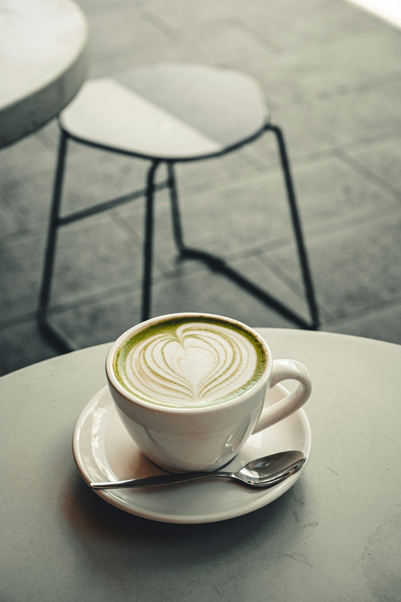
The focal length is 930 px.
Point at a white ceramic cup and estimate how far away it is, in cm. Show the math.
Location: (210, 421)
Opposite edges: (125, 427), (308, 396)
Size in pixels = sqrt((308 - 125)^2 + (427 - 396)^2) = 186 px
Physical size ≈ 11.4 cm
Distance = focal length * physical size / size in pixels = 930 * 11.4 / 186 = 57.0 cm
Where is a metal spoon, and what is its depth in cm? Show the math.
Location: (246, 474)
Opposite edges: (92, 487), (302, 464)
Size in pixels = sqrt((302 - 92)^2 + (487 - 464)^2) = 211 px
Physical size ≈ 13.3 cm
Distance = focal length * physical size / size in pixels = 930 * 13.3 / 211 = 58.6 cm
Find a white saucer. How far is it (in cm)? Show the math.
Location: (179, 498)
Opposite edges: (76, 462), (300, 473)
Size in pixels = sqrt((300 - 76)^2 + (473 - 462)^2) = 224 px
Physical size ≈ 14.4 cm
Distance = focal length * physical size / size in pixels = 930 * 14.4 / 224 = 59.8 cm
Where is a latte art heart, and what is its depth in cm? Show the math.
Location: (190, 363)
Opposite edges: (115, 368), (264, 358)
Size in pixels = sqrt((264 - 115)^2 + (368 - 358)^2) = 149 px
Physical size ≈ 9.6 cm
Distance = focal length * physical size / size in pixels = 930 * 9.6 / 149 = 59.9 cm
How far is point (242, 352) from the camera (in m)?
0.602
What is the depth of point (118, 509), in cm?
58.0
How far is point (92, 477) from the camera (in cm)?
58.0
